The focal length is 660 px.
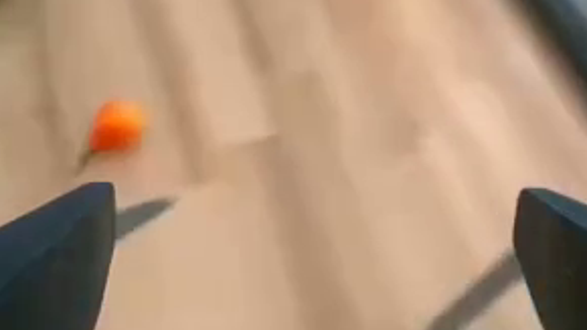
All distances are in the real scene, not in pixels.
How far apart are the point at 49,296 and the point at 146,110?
356 mm

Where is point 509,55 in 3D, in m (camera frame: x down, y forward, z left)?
(-0.087, 0.521, -0.171)

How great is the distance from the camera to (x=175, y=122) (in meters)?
0.429

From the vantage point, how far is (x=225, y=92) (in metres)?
0.450

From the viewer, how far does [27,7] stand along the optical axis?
0.456 m

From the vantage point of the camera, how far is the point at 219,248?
1.275ft

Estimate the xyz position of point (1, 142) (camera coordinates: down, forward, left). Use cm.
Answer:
(-1.4, 39.6, 18.0)

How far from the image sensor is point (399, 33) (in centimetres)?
51.3

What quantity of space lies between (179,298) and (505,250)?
20.5 cm

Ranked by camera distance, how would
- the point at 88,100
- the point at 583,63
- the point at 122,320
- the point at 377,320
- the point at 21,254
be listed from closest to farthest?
the point at 21,254
the point at 122,320
the point at 377,320
the point at 88,100
the point at 583,63

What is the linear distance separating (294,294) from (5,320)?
0.316 meters

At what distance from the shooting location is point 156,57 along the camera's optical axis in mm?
455

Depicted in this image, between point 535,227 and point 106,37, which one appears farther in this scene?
point 106,37

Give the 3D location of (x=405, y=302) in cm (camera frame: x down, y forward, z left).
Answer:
(7.9, 39.4, -6.5)

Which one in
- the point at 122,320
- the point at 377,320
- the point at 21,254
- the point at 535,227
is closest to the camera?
the point at 21,254

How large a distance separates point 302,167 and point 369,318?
0.104 m

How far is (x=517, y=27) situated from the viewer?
54.3cm

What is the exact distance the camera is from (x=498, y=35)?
53.3cm

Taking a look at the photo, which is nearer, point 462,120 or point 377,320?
point 377,320

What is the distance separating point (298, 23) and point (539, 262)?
16.36 inches

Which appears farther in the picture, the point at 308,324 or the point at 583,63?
the point at 583,63

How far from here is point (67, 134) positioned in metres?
0.408

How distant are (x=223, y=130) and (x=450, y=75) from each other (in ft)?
0.602
